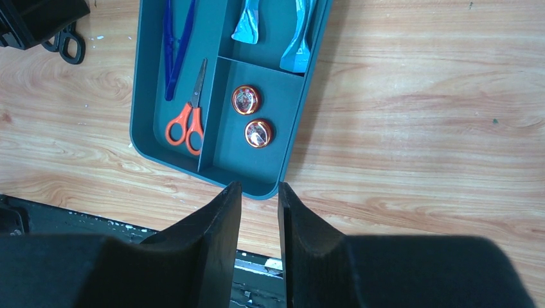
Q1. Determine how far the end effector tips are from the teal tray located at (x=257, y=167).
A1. approximately 110 mm

